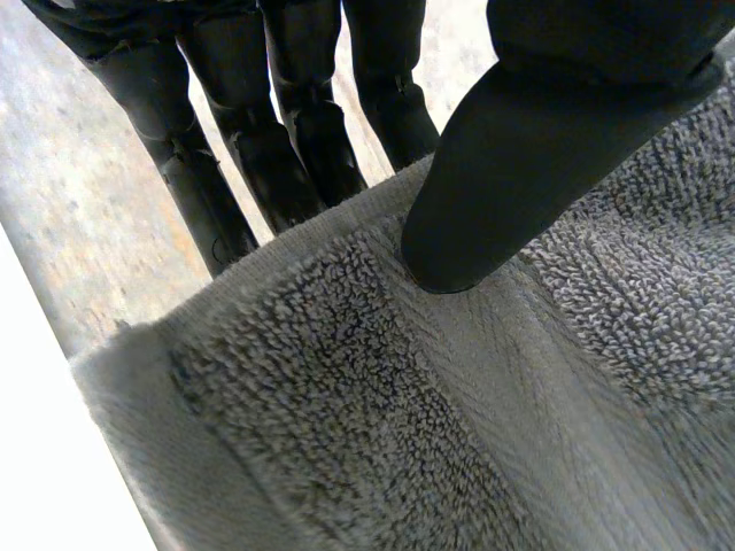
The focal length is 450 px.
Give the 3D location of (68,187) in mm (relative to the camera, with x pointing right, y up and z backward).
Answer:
(-473, 145, -704)

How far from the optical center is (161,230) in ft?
2.281

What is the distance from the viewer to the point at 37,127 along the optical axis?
0.695 m

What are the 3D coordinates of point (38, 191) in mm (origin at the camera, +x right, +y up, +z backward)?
(-521, 140, -705)

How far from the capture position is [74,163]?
0.700 m

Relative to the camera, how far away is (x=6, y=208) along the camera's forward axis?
710 mm

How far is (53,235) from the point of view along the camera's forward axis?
2.338 feet

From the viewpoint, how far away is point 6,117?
27.38 inches

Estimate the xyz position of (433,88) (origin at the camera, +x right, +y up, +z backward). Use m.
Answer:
(0.110, 0.324, -0.763)

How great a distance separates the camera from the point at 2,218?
0.712m

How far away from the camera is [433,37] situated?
76.6cm

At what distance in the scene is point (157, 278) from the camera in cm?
70.5
